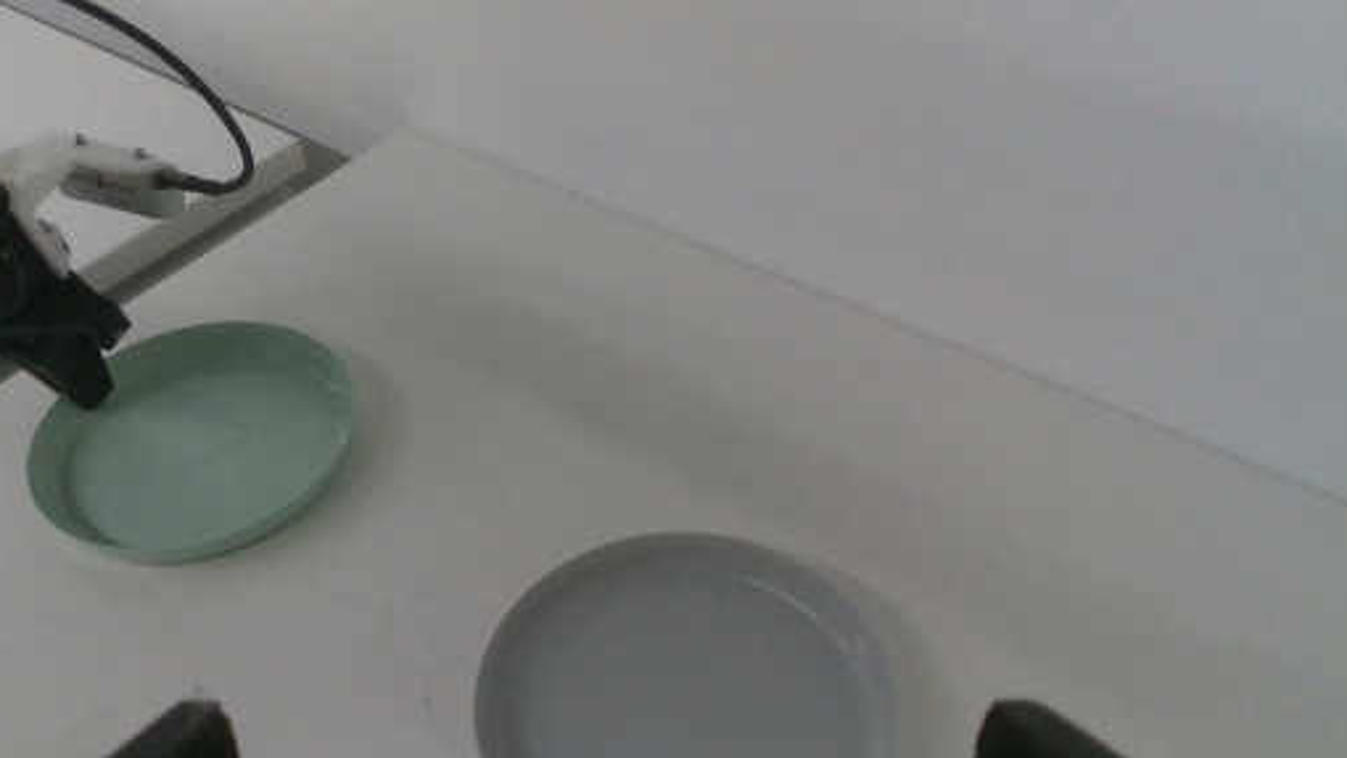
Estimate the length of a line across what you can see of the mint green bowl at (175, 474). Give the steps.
Actual span: about 18.2 cm
Opposite edges: (29, 484), (351, 403)
Apparent span = sqrt((351 - 29)^2 + (484 - 403)^2) = 332 px
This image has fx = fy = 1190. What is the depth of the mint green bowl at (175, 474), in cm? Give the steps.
Depth = focal length * actual span / apparent span = 1190 * 18.2 / 332 = 65.2 cm
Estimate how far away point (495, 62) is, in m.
0.804
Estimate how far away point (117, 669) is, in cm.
58.3
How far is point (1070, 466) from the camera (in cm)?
62.3
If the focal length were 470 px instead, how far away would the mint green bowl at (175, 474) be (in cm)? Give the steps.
Depth = focal length * actual span / apparent span = 470 * 18.2 / 332 = 25.8 cm
